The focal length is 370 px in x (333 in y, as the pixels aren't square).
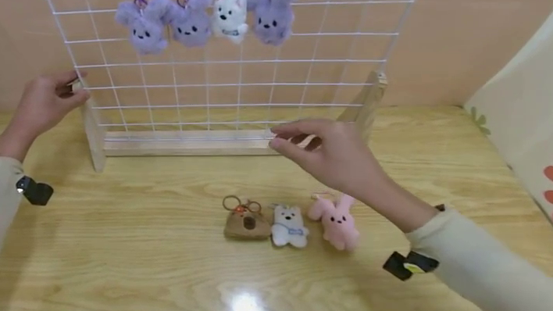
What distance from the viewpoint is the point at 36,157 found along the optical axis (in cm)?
63.6

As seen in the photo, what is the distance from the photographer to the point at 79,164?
2.091 feet

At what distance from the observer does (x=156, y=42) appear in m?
0.429

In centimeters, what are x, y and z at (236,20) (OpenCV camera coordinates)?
(-4.4, -17.9, 43.0)

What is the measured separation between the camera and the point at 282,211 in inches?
24.16

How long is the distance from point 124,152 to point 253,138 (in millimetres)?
239

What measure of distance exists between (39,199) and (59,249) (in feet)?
0.436

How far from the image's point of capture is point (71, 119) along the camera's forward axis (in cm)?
71.7

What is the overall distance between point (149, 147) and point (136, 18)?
0.306 meters

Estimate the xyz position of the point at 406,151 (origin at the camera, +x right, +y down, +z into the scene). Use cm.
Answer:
(23.0, -1.3, 76.8)

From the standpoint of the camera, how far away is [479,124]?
2.721 ft

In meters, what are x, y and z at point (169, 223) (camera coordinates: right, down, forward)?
(-0.170, 0.122, 0.594)

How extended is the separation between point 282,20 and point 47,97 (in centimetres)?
32.9

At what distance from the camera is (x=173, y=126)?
26.13 inches

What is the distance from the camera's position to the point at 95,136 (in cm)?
59.4

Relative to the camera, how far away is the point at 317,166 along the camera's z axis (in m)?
0.441
